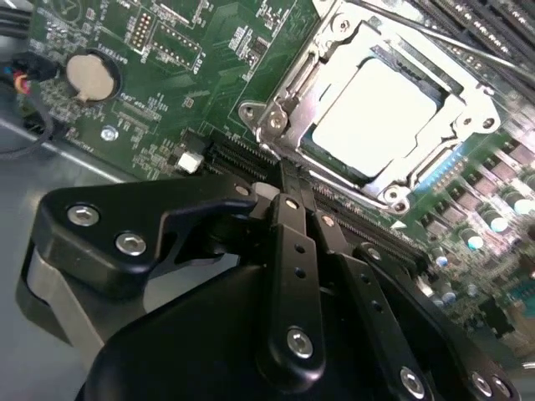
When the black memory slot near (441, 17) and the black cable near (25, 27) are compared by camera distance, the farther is the black cable.
